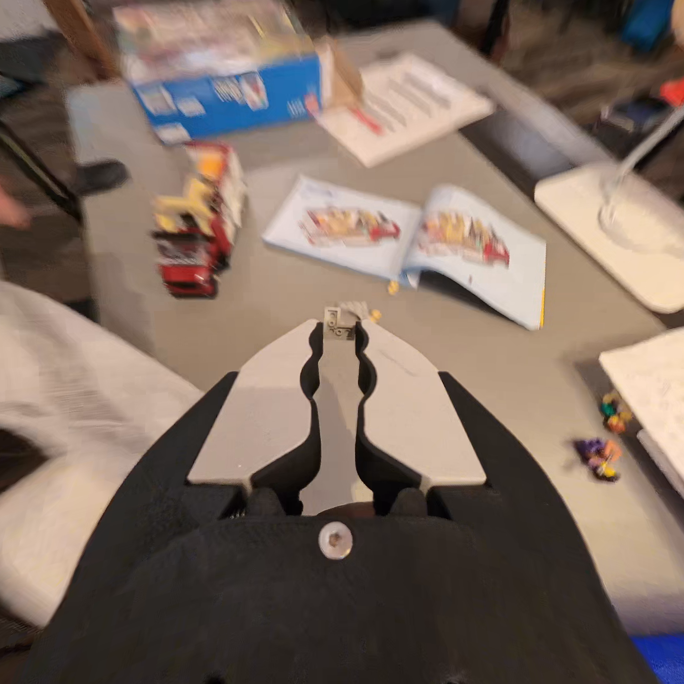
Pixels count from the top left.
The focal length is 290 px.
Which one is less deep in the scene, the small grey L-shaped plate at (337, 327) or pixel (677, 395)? the small grey L-shaped plate at (337, 327)
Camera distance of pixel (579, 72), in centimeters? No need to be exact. 234 cm
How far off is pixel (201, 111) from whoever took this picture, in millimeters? 422 mm
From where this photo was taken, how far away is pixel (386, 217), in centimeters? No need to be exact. 38 cm
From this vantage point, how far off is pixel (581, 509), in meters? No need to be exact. 0.24 m
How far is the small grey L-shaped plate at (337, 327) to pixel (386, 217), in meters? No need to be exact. 0.30 m
